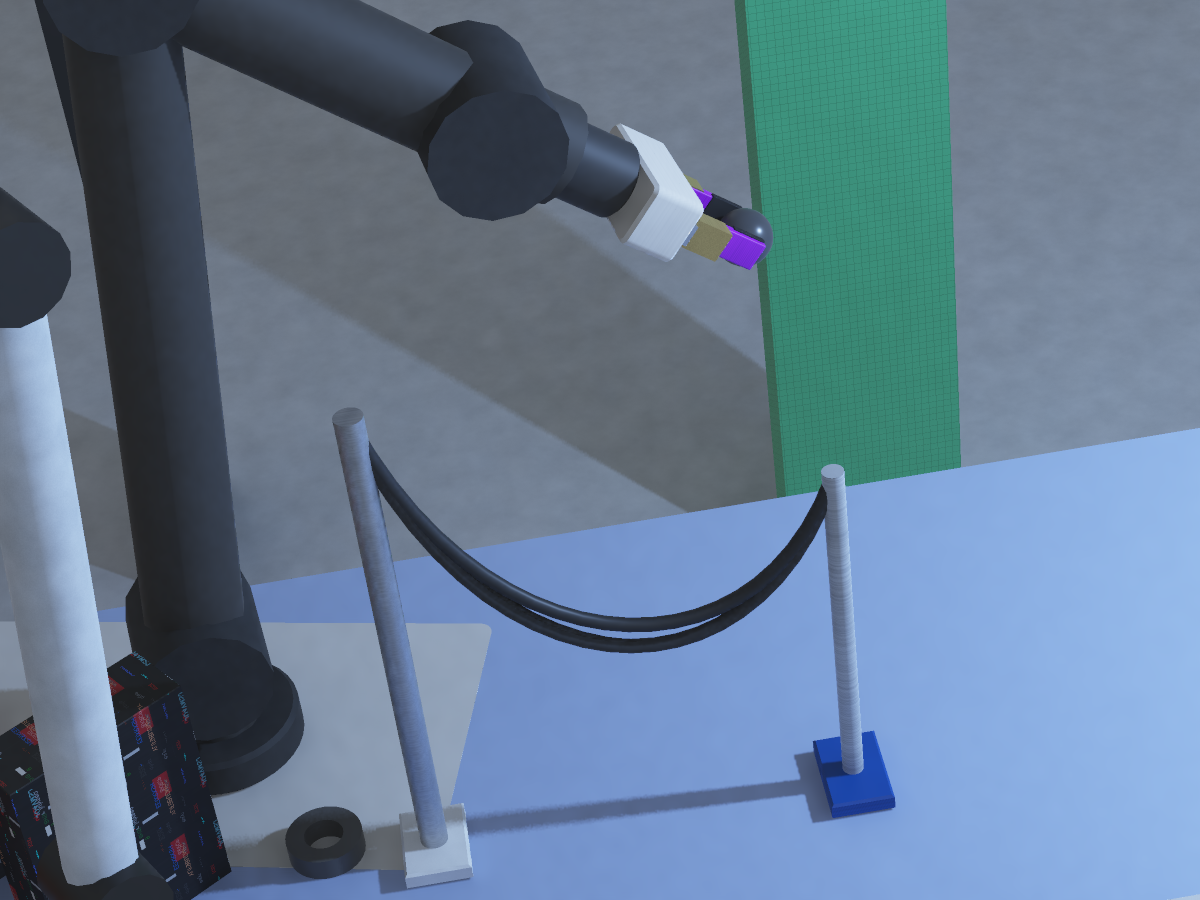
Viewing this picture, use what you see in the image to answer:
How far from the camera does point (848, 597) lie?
202.1cm

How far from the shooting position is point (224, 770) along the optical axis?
7.196 feet

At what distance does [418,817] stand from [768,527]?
485mm

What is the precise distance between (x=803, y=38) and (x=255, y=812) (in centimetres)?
133.5

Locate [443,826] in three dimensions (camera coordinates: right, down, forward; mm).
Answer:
(-124, 298, 2110)

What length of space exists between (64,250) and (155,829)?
632 mm

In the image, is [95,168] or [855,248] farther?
[855,248]

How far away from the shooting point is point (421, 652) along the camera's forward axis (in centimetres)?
232.9

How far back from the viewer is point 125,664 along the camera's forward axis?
6.707 feet

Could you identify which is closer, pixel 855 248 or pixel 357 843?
pixel 357 843

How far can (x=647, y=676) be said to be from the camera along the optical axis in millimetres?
2273

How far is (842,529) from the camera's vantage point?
198.0 centimetres

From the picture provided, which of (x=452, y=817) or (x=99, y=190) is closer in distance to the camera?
(x=99, y=190)

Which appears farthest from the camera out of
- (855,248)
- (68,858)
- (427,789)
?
(855,248)

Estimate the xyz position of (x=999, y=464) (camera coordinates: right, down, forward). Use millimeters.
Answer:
(368, 13, 2451)

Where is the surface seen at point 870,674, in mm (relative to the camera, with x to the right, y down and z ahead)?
(228, 189, 2245)

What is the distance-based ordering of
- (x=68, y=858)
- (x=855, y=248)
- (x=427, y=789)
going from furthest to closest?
(x=855, y=248), (x=427, y=789), (x=68, y=858)

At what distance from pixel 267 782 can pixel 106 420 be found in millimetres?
1950

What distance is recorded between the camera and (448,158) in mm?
1930

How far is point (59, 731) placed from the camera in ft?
5.801

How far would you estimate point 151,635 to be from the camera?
215.3cm

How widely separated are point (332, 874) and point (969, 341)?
2094mm

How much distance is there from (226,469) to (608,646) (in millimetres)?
335
